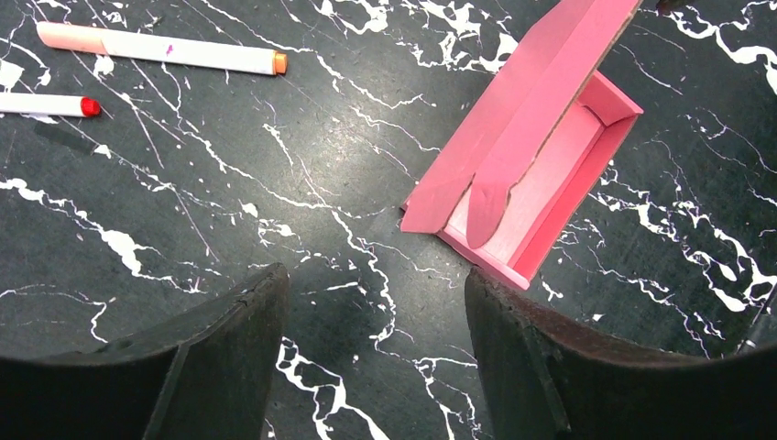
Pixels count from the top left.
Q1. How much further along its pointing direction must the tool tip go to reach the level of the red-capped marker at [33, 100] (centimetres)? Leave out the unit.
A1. 9.3

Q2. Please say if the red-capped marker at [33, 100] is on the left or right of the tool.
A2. left

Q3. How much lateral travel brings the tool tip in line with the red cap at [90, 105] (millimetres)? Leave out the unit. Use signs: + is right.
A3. -148

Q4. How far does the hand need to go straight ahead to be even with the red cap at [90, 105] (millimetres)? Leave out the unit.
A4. 93

